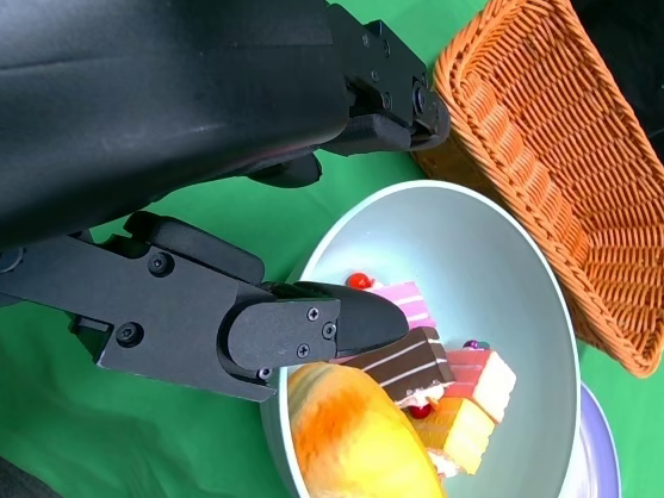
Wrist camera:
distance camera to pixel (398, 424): 18.6 centimeters
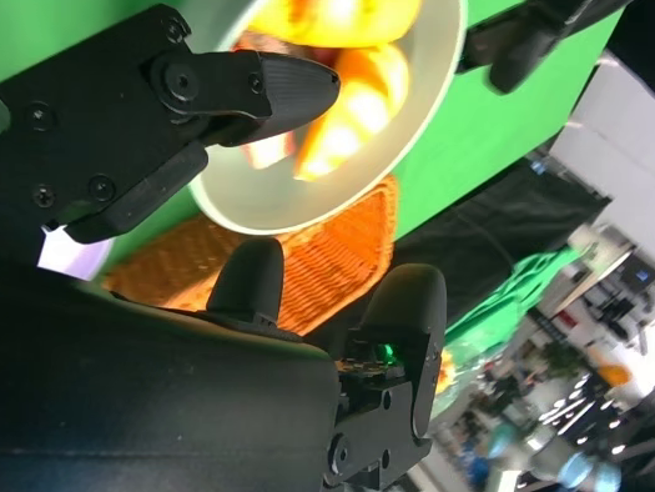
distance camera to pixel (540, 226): 104.2 centimeters
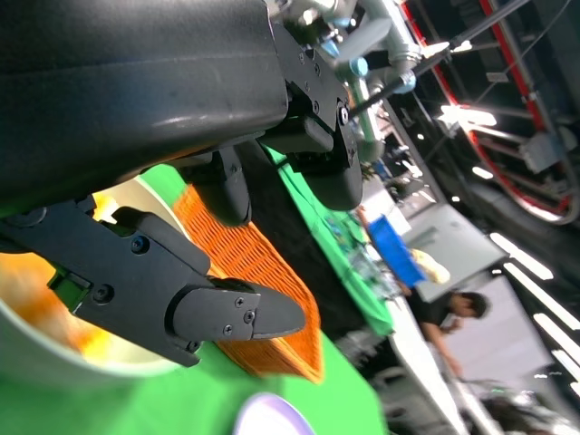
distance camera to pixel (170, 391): 36.4 centimeters
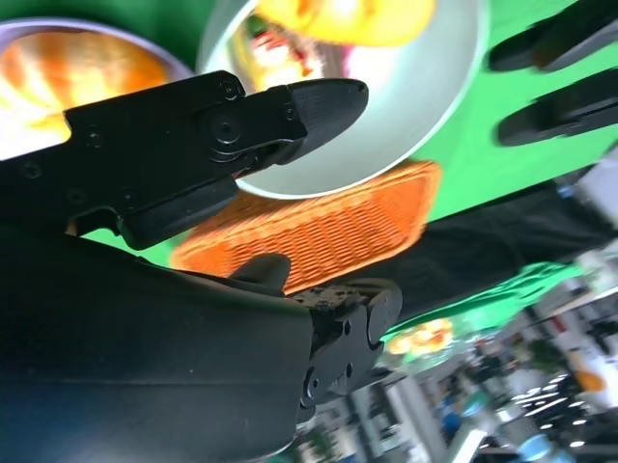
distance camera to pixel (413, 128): 33.2 centimeters
